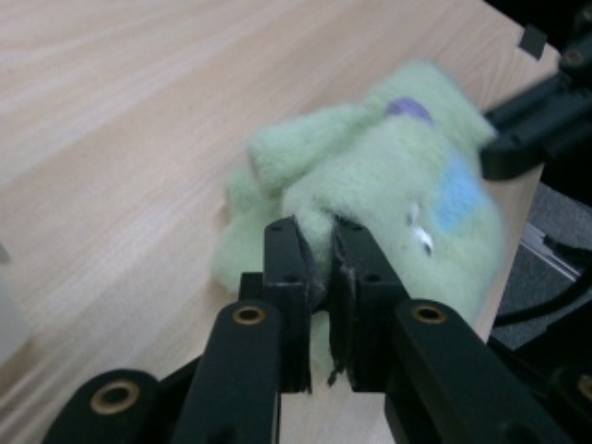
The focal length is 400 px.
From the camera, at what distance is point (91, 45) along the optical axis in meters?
0.19

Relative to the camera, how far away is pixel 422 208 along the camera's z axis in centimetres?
10.2

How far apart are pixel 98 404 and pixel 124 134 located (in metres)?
0.14

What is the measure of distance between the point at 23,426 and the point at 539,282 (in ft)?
4.47

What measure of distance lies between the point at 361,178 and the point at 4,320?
9.6 cm

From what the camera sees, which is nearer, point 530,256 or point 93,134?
point 93,134

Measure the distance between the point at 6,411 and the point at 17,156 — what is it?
0.305 ft

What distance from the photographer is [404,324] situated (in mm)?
65

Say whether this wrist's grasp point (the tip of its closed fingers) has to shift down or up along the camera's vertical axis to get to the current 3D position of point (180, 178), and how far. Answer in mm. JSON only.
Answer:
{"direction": "up", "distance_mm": 26}

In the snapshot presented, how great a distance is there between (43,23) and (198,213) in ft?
0.41

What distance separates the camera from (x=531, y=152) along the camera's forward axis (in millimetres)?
153

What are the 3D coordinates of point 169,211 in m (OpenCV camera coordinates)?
(-0.052, -0.004, 0.161)

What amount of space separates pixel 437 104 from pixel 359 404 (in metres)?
0.11

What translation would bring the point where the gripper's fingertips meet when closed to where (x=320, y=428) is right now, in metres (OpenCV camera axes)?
(0.003, 0.064, 0.026)

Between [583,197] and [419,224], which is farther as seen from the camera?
[583,197]

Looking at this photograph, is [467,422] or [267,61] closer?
[467,422]

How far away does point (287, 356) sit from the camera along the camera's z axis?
0.248ft

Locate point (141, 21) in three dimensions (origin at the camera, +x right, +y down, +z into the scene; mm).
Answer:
(-83, -108, 211)

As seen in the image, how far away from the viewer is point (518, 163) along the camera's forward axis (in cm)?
15.5

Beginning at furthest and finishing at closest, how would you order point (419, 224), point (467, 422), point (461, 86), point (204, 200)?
point (461, 86) > point (204, 200) > point (419, 224) > point (467, 422)

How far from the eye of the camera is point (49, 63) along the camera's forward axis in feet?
0.58

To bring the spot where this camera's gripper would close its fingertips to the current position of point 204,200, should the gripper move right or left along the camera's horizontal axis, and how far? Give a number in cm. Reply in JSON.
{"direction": "left", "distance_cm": 4.4}

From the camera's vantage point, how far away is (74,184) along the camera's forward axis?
15.4 centimetres

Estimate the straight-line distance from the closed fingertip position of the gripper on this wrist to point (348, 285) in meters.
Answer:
0.04

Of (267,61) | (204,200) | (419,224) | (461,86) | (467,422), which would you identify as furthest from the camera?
(461,86)

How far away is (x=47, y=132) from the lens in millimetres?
161

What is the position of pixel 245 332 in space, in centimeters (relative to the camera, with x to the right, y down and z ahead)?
(-0.8, 1.8, 6.4)
